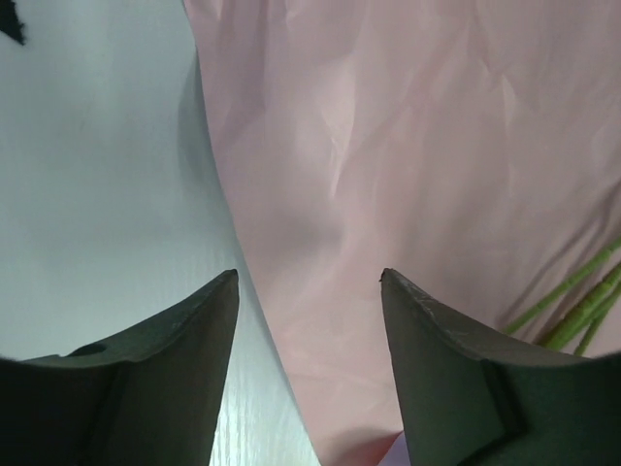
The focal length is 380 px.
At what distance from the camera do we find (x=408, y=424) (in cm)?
11.1

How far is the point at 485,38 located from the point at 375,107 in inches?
2.43

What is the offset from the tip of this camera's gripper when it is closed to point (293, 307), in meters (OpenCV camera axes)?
(-0.009, 0.019, 0.047)

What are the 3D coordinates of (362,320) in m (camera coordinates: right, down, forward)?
(0.027, 0.047, 0.210)

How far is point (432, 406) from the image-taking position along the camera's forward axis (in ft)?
0.292

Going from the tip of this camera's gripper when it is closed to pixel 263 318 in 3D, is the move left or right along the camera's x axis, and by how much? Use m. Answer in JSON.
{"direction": "left", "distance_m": 0.024}

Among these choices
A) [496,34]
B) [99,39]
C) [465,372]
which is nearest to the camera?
[465,372]

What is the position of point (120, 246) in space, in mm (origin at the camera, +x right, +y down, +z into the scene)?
(-84, 4, 164)

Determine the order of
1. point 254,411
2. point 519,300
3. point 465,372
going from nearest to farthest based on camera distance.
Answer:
point 465,372, point 254,411, point 519,300

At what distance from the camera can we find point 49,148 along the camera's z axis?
146 mm

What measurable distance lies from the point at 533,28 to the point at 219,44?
0.486 feet

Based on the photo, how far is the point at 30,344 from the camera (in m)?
0.167

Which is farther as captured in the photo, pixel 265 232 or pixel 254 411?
pixel 254 411

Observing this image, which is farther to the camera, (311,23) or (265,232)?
(265,232)

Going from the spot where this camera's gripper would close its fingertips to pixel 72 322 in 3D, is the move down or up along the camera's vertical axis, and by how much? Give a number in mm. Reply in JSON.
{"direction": "down", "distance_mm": 21}

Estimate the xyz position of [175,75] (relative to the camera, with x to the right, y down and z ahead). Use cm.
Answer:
(-5.5, -6.4, 15.0)

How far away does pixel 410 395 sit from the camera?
10.8cm

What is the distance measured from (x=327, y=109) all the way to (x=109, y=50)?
8.9 centimetres

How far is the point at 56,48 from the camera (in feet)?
0.451

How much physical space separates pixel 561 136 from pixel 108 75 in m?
0.224

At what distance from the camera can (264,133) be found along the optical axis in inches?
6.54

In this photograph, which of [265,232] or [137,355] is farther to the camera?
[265,232]

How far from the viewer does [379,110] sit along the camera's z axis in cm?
17.2

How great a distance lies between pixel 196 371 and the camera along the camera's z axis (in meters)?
0.098

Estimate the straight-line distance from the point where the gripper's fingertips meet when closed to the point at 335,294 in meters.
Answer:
0.054

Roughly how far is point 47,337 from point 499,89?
24.2cm

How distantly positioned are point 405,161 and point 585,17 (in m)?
0.116
